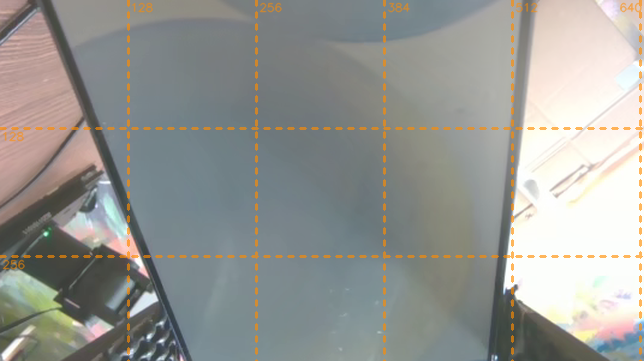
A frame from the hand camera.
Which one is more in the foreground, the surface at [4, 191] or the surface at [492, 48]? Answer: The surface at [492, 48]
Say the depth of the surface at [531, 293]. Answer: 1174 mm
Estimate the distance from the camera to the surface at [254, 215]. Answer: 76 mm
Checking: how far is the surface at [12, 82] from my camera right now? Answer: 281 mm
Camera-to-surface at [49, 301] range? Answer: 444 mm
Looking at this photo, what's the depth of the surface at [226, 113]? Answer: 67 mm
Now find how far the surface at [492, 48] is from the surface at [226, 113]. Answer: 45 mm
